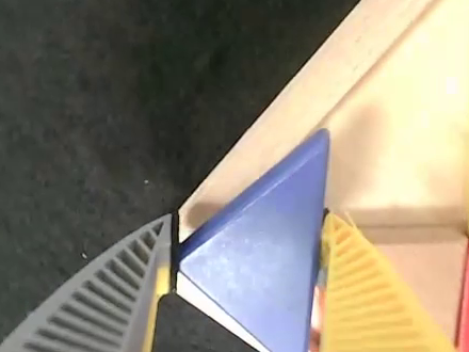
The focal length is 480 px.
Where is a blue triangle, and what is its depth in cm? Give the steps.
Location: (252, 257)
Endpoints: (188, 238), (318, 254)
Span in pixels = sqrt((318 - 188)**2 + (254 - 238)**2) = 131 px
Physical span ~ 3.2 cm
Depth = focal length * physical span / span in pixels = 480 * 3.2 / 131 = 11.7 cm
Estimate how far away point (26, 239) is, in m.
0.14
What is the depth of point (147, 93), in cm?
12.1
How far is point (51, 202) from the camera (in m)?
0.14
